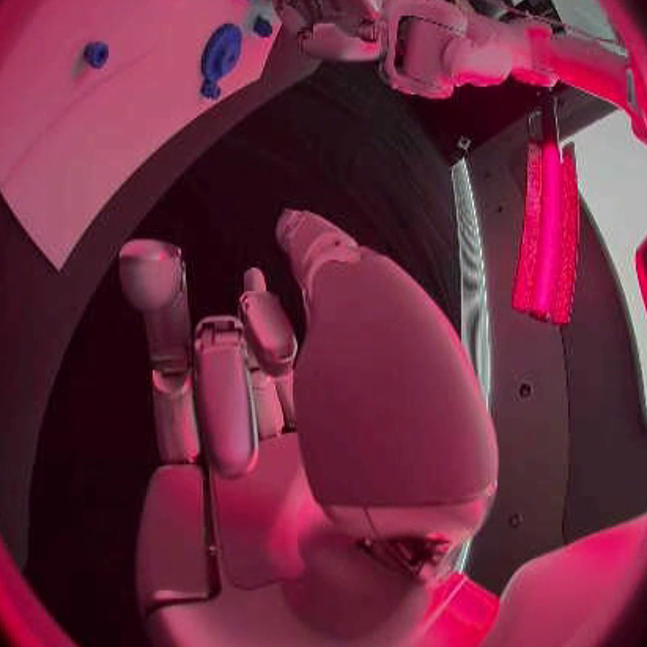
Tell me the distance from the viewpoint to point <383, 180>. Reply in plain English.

Depth: 43.8 in.

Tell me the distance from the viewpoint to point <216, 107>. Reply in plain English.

Depth: 9.7 in.

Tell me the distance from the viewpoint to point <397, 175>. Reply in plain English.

Depth: 48.2 in.

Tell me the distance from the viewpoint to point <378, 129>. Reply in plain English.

Depth: 47.6 in.

